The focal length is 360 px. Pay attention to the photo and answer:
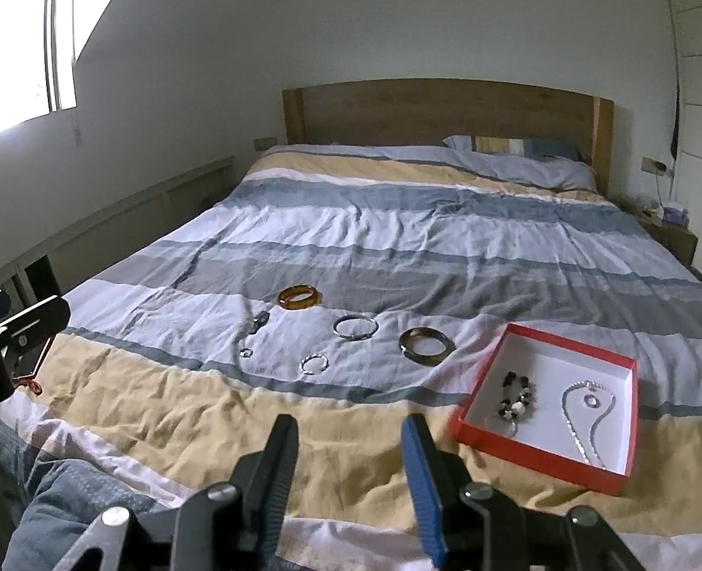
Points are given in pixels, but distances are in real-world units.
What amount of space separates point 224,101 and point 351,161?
113.5cm

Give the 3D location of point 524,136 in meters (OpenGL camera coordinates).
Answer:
(0.901, 0.810, -1.645)

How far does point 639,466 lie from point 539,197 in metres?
1.235

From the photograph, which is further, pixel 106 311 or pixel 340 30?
pixel 340 30

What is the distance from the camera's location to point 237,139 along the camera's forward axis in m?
2.188

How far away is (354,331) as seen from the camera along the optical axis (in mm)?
555

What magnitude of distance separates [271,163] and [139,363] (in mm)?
1357

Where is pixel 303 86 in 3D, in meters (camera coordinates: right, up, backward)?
(-0.277, 1.192, -1.919)

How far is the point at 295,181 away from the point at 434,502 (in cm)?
154.5

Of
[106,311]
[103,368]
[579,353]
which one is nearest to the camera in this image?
[579,353]

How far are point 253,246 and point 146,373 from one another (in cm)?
47.6

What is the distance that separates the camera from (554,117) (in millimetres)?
1549

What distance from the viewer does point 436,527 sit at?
0.068 metres

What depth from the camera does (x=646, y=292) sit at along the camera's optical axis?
592 millimetres

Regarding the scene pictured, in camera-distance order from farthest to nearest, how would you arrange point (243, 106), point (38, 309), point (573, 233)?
point (243, 106), point (573, 233), point (38, 309)

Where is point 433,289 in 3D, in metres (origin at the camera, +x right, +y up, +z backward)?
(0.150, -0.007, -0.650)

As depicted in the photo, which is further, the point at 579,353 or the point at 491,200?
the point at 491,200

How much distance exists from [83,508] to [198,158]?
2.057m

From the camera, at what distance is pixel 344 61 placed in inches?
70.64

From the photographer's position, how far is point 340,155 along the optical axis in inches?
65.85

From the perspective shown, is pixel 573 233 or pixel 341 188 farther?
pixel 341 188

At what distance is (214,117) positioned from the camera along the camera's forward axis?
2.000 meters

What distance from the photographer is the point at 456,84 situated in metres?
1.651
